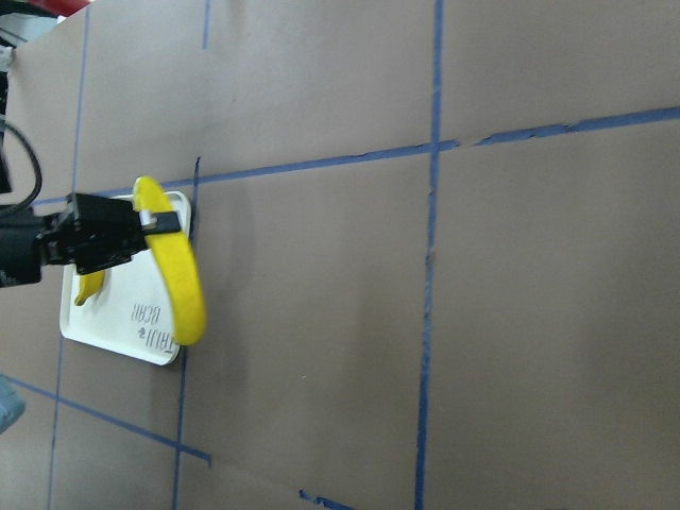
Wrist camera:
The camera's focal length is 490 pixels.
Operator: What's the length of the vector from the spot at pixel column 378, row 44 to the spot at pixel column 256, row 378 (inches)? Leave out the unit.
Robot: 17.4
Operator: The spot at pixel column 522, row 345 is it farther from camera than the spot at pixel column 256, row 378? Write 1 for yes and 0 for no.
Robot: 0
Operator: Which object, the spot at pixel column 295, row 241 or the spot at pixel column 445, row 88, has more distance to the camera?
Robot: spot at pixel column 295, row 241
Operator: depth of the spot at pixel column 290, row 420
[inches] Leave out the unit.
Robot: 23.8
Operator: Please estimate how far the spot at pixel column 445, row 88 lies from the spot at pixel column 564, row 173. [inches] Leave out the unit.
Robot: 6.1
